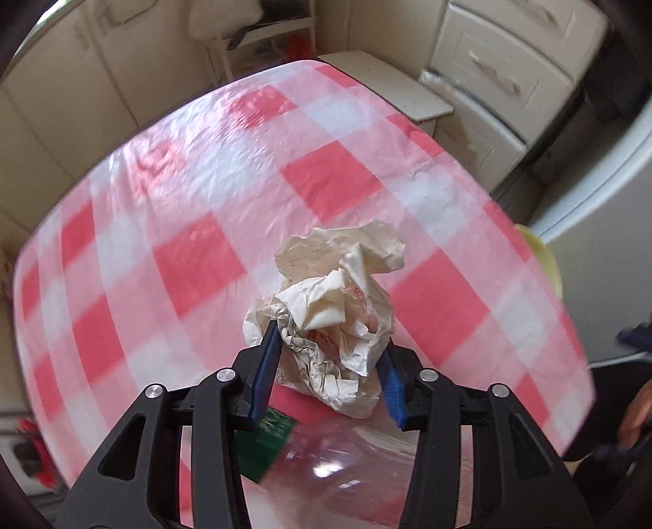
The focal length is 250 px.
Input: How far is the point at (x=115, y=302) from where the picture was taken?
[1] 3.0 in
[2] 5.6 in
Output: [2] 5.6 in
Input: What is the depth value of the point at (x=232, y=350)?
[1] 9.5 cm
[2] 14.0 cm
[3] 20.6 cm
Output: [2] 14.0 cm
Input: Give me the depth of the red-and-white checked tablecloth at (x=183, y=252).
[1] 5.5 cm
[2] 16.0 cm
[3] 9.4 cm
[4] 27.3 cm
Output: [2] 16.0 cm
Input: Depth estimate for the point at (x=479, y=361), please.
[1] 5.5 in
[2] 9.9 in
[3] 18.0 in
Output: [1] 5.5 in
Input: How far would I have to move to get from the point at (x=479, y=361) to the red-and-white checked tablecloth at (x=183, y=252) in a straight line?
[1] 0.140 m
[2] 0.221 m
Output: [2] 0.221 m
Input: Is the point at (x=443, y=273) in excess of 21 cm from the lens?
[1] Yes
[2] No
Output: [2] No
